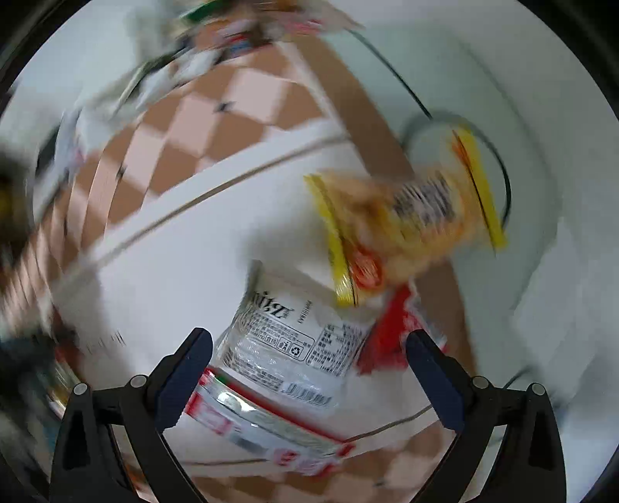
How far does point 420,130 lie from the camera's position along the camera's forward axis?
0.179m

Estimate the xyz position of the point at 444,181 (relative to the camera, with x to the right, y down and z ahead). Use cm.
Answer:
(9.7, -5.1, 14.7)

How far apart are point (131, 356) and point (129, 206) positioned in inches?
6.09

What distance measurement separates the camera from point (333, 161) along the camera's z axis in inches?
7.07

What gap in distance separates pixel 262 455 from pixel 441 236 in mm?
242

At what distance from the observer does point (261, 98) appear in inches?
7.30

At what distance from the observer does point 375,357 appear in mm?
158

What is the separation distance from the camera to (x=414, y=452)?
163 millimetres

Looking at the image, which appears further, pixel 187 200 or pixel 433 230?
pixel 187 200

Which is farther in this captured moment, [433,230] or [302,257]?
[302,257]

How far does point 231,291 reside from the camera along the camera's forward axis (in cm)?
17.7

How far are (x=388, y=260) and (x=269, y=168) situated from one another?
0.115 m

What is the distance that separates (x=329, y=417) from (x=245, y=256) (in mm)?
153

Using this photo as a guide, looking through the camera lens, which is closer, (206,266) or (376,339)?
(376,339)

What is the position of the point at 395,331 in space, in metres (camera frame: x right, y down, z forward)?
(0.061, 0.057, 0.156)

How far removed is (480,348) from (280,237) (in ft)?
0.679

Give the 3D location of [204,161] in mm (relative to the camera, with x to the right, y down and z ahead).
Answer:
(-92, -80, 184)

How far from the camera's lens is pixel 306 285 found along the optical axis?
0.175m

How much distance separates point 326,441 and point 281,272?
6.05 inches

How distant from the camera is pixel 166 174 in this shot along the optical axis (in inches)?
7.30

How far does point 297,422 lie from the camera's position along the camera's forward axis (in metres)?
0.166
